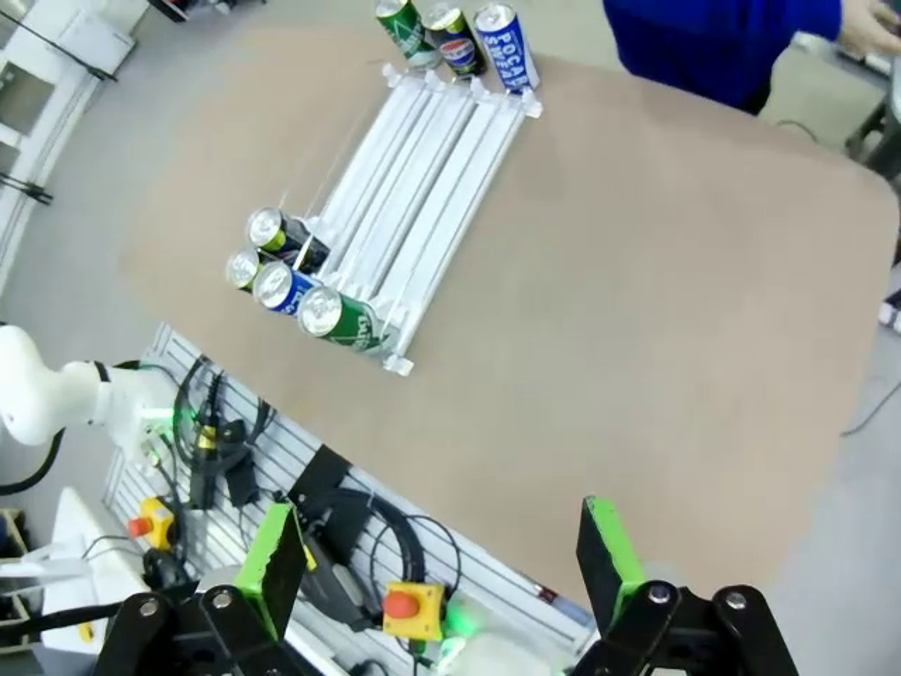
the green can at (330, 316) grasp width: 46 mm
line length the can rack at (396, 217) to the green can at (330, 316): 211 mm
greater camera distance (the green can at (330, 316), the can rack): the can rack
